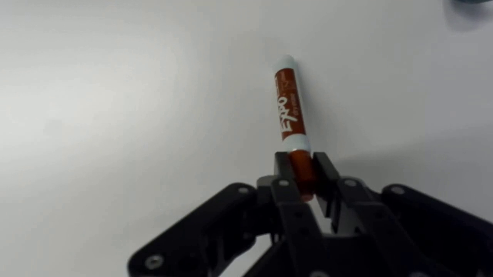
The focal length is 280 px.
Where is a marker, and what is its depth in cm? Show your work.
Location: (293, 133)
Edge pixels: (281, 130), (304, 126)
Span in pixels = √((304 − 281)² + (130 − 126)²) = 23 px
True span ≈ 1.5 cm
Depth = focal length × true span ÷ span in pixels = 280 × 1.5 ÷ 23 = 18.3 cm
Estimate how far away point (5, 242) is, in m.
0.228
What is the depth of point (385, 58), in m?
0.240
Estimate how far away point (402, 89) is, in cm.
24.0
